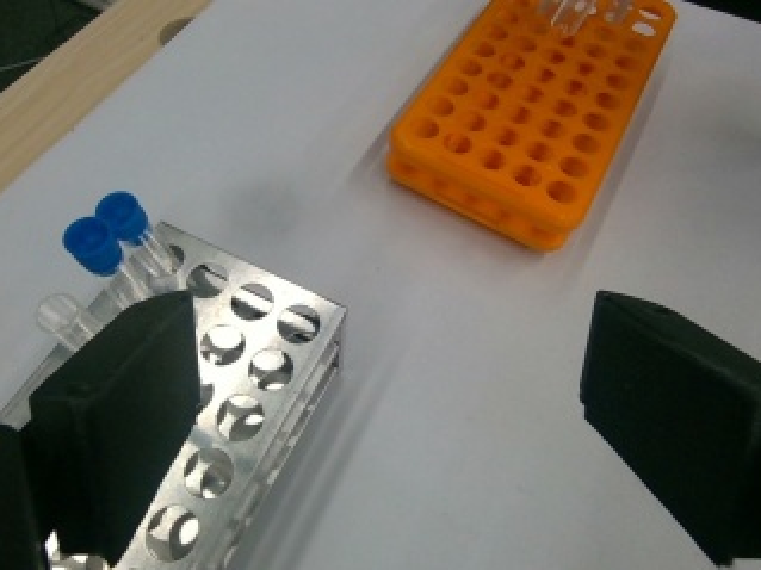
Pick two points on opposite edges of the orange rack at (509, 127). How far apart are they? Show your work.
True size ≈ 12.4 cm
Edges: (451, 52), (621, 137)
Apparent size = √((621 − 451)² + (137 − 52)²) = 190 px
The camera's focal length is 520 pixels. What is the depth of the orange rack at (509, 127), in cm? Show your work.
Distance from the camera = focal length × true size / apparent size = 520 × 12.4 / 190 = 33.9 cm
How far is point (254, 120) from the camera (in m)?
0.381
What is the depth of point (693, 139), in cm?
38.9
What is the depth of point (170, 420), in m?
0.088
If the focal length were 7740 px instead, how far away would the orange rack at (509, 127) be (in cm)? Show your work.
Distance from the camera = focal length × true size / apparent size = 7740 × 12.4 / 190 = 505.1 cm
